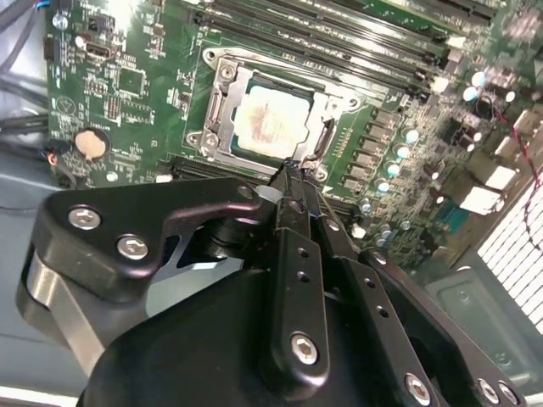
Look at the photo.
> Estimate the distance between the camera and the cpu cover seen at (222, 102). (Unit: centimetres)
The estimated depth of the cpu cover seen at (222, 102) from the camera is 21 centimetres.
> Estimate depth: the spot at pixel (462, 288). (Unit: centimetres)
The estimated depth of the spot at pixel (462, 288) from the camera is 22 centimetres.
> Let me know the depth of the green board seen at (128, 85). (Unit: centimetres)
The green board seen at (128, 85) sits 21 centimetres from the camera.
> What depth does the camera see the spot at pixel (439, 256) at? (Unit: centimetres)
The distance from the camera to the spot at pixel (439, 256) is 25 centimetres.
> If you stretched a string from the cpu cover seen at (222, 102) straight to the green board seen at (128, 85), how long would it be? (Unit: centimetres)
The actual distance between the cpu cover seen at (222, 102) and the green board seen at (128, 85) is close to 6 centimetres.
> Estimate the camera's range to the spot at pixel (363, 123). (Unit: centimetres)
The distance from the camera to the spot at pixel (363, 123) is 23 centimetres.
